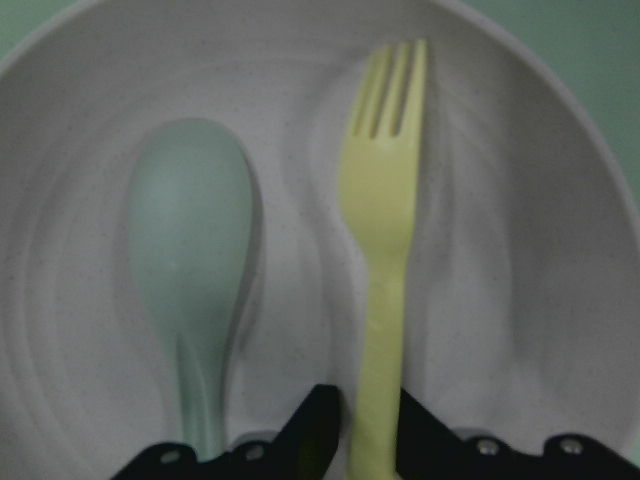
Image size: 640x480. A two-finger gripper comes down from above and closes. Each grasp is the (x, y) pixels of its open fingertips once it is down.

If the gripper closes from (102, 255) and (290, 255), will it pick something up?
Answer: Yes

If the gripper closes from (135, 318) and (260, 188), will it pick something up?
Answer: No

